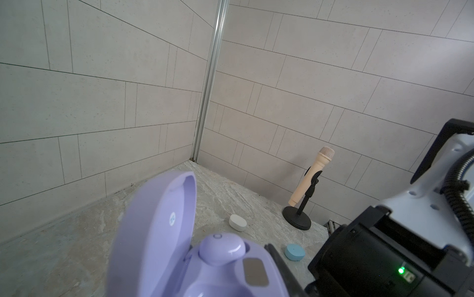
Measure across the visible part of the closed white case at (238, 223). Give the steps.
Actual size ~ 6.0 cm
Edge pixels: (229, 218), (246, 227)
Size in the image = sqrt((246 - 229)**2 + (227 - 218)**2) = 19 px
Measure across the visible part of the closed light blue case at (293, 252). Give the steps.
Actual size ~ 5.8 cm
Edge pixels: (285, 248), (303, 257)
Size in the image = sqrt((303 - 285)**2 + (257 - 248)**2) = 20 px
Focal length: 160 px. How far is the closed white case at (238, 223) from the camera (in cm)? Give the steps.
Distance = focal length * actual size / size in the image = 160 * 6.0 / 19 = 50.5 cm
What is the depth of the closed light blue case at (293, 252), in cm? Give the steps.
Distance = focal length * actual size / size in the image = 160 * 5.8 / 20 = 46.4 cm
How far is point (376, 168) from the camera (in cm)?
63.6
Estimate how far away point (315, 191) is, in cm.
74.6
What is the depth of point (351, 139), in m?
0.645
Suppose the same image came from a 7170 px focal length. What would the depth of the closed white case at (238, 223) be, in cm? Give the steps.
Distance = focal length * actual size / size in the image = 7170 * 6.0 / 19 = 2264.2 cm
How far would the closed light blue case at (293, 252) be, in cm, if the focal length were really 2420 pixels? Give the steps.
Distance = focal length * actual size / size in the image = 2420 * 5.8 / 20 = 701.8 cm
